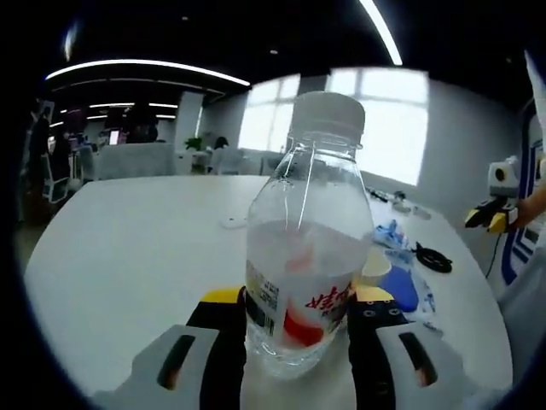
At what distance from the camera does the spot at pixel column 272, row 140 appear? It's 361.5 centimetres away.
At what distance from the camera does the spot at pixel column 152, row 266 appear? It's 17.7 centimetres away.
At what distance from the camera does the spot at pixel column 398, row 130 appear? It's 200.2 centimetres away.
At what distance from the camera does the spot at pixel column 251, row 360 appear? It's 11.0 centimetres away.
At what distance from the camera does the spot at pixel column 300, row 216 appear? It's 6.5 centimetres away.
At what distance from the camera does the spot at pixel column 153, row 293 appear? It's 14.0 centimetres away.
